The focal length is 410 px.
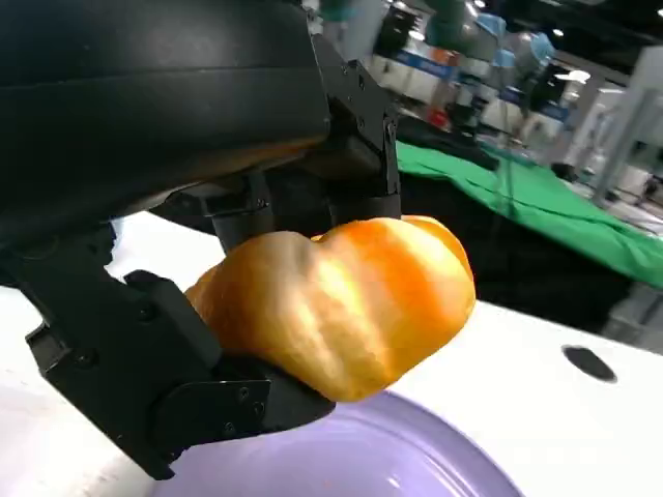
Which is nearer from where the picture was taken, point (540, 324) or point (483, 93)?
point (540, 324)

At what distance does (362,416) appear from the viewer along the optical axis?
25.8cm

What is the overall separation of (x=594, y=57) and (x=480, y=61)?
16.884 ft

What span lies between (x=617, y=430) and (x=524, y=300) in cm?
41.7

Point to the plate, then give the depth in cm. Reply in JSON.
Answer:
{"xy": [342, 462], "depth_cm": 23.4}

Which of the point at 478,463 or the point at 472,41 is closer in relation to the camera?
the point at 478,463

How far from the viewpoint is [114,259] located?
35.7 centimetres

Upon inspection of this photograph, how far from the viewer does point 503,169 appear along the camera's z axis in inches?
40.60

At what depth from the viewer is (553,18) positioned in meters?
4.588

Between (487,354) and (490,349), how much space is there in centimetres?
1.4

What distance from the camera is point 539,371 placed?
41.4 centimetres

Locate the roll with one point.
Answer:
(342, 300)

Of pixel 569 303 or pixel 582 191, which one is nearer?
pixel 569 303

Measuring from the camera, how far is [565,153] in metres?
5.630

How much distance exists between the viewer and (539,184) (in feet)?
3.297

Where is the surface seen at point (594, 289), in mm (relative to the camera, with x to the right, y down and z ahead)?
(477, 73, 750)

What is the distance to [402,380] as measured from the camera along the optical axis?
1.093ft

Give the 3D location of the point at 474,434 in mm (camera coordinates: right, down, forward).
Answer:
(103, 138, 301)

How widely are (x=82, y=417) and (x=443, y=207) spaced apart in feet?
2.082
